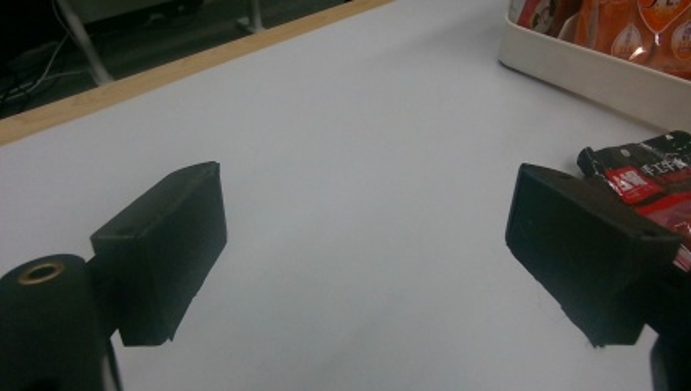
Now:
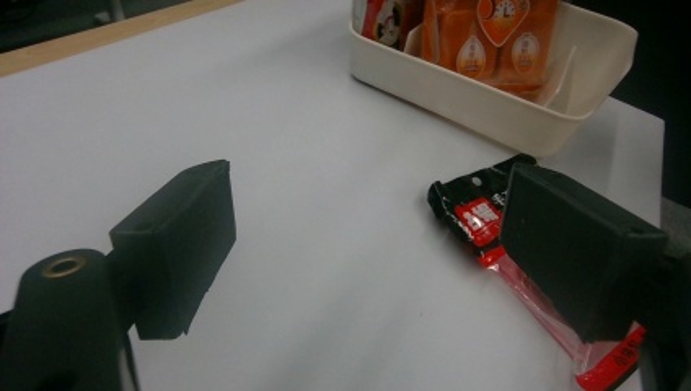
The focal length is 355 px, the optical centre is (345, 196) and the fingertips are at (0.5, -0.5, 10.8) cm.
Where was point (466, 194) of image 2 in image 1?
[615, 162]
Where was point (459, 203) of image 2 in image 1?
[607, 168]
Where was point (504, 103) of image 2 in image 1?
[662, 84]
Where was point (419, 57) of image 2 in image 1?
[573, 43]
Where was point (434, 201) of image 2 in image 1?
[583, 163]
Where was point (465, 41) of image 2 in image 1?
[622, 29]
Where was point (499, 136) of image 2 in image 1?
[650, 116]
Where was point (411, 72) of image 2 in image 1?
[563, 57]
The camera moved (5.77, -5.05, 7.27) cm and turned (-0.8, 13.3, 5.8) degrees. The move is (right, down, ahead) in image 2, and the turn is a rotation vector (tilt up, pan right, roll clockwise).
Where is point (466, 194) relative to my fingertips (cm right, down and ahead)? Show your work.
Match in image 1: (615, 162)
Lens distortion: small
With the camera's turn undone = (615, 162) rotated by (0.8, -13.3, -5.8) degrees = (499, 142)
Parallax in y = 142 - 194 = -52 px
Pixels from centre = 142 - 196 = -54 px
Depth = (focal length · move down - pixels from centre · move ahead) / parallax = (355 · (-5.05) - (-54) · 7.27) / (-52) = (-1792.75 - (-392.58)) / (-52) = -1400.17 / (-52) = 26.9 cm
Right of the camera = (x - centre x) · depth / focal length = (466 - 345) · 26.9 / 355 = 9.2 cm
Down from the camera = (y - centre y) · depth / focal length = (194 - 196) · 26.9 / 355 = -0.2 cm
Offset = (right, down, depth) - fingertips = (9.2, -0.2, 26.9) - (0.5, -0.5, 10.8) = (8.7, 0.3, 16.1) cm
Between the fingers? no
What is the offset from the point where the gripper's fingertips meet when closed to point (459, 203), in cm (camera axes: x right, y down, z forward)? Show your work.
Match in image 1: (607, 168)
Lens distortion: small
With the camera's turn undone = (607, 168) rotated by (0.8, -13.3, -5.8) degrees = (493, 148)
Parallax in y = 148 - 203 = -55 px
Pixels from centre = 148 - 196 = -48 px
Depth = (focal length · move down - pixels from centre · move ahead) / parallax = (355 · (-5.05) - (-48) · 7.27) / (-55) = (-1792.75 - (-348.96)) / (-55) = -1443.79 / (-55) = 26.3 cm
Right of the camera = (x - centre x) · depth / focal length = (459 - 345) · 26.3 / 355 = 8.4 cm
Down from the camera = (y - centre y) · depth / focal length = (203 - 196) · 26.3 / 355 = 0.5 cm
Offset = (right, down, depth) - fingertips = (8.4, 0.5, 26.3) - (0.5, -0.5, 10.8) = (7.9, 1.0, 15.5) cm
Between the fingers? no
